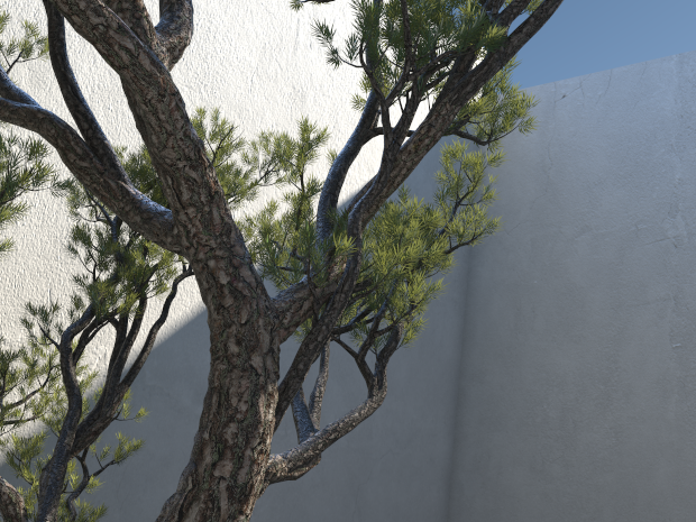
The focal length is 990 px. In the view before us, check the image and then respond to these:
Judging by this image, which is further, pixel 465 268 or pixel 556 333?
pixel 465 268

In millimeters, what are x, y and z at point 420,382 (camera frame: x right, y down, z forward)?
(342, 572, 4683)

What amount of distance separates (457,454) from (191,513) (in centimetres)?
342

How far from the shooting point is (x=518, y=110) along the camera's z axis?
2274 mm

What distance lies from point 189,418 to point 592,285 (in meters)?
1.92

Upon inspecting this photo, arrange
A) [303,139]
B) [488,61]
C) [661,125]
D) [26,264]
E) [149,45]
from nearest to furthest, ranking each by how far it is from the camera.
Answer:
1. [149,45]
2. [488,61]
3. [303,139]
4. [26,264]
5. [661,125]

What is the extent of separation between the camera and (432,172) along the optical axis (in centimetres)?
483

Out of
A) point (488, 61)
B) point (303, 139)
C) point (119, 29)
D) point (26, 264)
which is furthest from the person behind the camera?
point (26, 264)

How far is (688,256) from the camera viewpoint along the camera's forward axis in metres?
4.22

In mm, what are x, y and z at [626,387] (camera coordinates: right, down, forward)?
(1186, 543, 4279)

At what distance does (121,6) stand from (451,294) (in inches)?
133

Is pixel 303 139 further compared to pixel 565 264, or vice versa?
pixel 565 264

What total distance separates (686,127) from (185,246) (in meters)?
3.17

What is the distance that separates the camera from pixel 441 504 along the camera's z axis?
15.6 feet

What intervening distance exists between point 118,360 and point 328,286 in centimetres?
85

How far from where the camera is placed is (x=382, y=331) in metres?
2.11

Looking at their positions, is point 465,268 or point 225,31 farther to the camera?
point 465,268

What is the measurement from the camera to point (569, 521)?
4.32 meters

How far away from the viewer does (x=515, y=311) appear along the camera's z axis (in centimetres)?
474

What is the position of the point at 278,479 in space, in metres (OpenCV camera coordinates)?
(-0.12, 0.40, 1.78)

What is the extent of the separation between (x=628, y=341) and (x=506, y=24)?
2711 mm

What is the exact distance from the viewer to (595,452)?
14.1ft

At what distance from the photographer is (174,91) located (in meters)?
1.57
